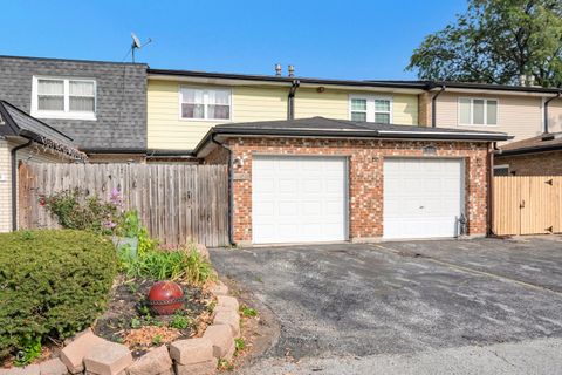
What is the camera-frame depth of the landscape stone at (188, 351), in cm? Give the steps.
Edges: (169, 353), (213, 348)
True size across the line of sight ~ 37.9 cm
Apparent size = sqrt((213 - 169)**2 + (353 - 348)**2) = 44 px
Focal length ~ 440 px
Distance from the camera = focal length * true size / apparent size = 440 * 37.9 / 44 = 379.0 cm
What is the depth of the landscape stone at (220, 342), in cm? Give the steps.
Edges: (220, 324), (220, 360)
True size across the line of sight ~ 32.7 cm
Apparent size = 360 - 324 = 36 px
Distance from the camera = focal length * true size / apparent size = 440 * 32.7 / 36 = 399.7 cm
